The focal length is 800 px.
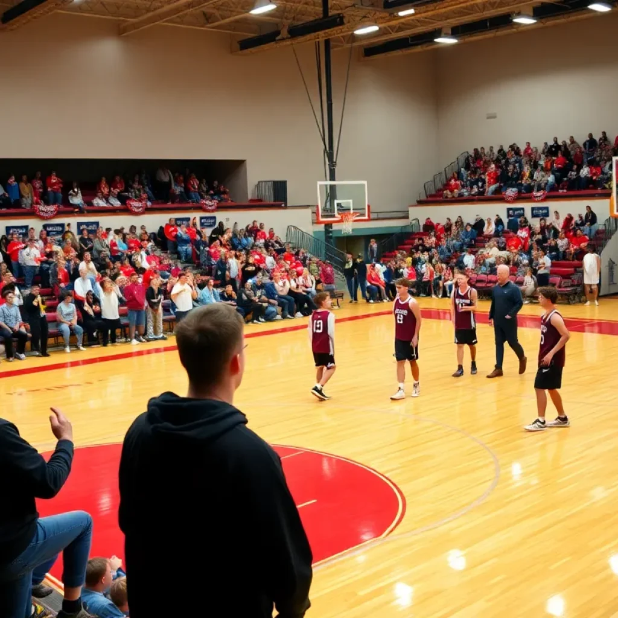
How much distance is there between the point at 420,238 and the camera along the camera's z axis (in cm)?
3075

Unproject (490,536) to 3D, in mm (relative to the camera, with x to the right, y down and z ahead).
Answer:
(1489, 1865, 6516)

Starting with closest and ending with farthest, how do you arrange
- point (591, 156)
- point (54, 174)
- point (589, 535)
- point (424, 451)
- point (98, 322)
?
point (589, 535) → point (424, 451) → point (98, 322) → point (54, 174) → point (591, 156)

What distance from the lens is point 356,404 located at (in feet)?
38.4

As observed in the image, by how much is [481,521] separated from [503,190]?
986 inches

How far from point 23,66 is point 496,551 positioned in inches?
871

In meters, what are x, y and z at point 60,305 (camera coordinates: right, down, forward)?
(-5.45, -0.09, 17.45)

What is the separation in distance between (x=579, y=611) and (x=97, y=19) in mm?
24528

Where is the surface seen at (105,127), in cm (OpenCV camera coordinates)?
(-654, -584, 2562)

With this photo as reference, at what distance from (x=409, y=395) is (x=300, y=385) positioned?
1.96 meters

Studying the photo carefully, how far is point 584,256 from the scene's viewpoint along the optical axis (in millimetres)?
23859

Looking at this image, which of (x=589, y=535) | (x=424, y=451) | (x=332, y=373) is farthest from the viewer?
(x=332, y=373)

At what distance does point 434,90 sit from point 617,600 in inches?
1269

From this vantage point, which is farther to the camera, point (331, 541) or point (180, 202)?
point (180, 202)

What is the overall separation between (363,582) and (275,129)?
25.7 meters

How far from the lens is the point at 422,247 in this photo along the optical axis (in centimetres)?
2922

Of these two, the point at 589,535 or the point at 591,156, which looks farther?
the point at 591,156

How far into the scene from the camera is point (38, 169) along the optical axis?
86.5 ft

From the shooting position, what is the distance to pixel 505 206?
2956 cm

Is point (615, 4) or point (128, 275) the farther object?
point (615, 4)

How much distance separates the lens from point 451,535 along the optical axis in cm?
662

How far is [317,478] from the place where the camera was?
8.24 meters

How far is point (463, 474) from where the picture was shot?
27.0 ft
